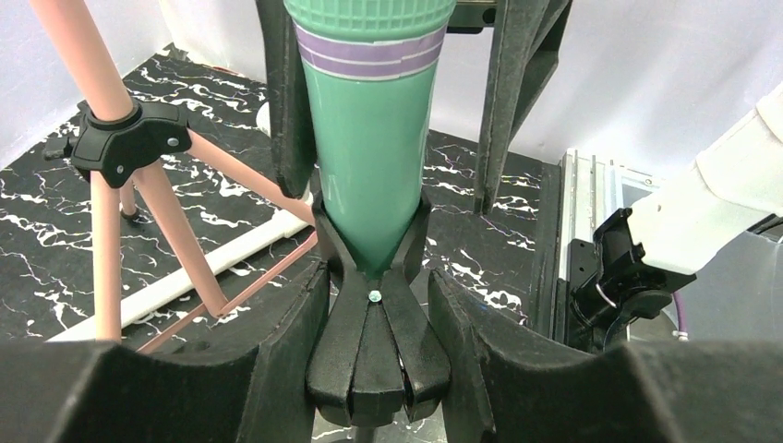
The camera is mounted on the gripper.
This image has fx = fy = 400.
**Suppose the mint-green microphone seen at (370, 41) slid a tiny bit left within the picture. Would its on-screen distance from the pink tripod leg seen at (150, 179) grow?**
no

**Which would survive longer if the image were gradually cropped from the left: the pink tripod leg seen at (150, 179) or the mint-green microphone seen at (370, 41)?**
the mint-green microphone

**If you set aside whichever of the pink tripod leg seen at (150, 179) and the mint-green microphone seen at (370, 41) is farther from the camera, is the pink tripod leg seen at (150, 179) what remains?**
no

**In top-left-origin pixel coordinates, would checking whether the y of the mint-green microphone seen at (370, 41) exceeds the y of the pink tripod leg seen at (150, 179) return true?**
no

